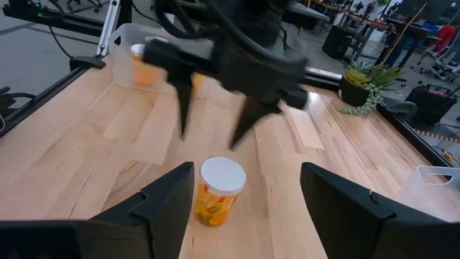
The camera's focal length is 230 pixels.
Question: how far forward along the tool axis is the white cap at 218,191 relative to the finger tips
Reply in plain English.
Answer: Around 87 mm to go.

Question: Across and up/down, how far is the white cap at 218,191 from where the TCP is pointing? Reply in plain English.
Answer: Correction is 20 mm to the left and 71 mm down.

